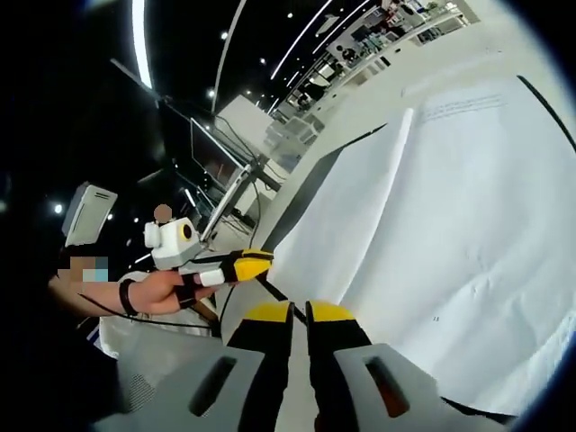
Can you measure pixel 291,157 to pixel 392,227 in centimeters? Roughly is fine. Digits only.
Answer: 418
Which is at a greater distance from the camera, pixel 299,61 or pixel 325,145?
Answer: pixel 299,61
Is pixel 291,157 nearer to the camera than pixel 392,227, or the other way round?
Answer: pixel 392,227
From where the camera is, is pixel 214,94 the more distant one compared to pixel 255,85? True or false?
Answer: False.
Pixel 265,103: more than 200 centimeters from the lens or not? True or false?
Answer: True.
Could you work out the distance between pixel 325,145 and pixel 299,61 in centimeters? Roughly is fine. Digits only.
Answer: 515
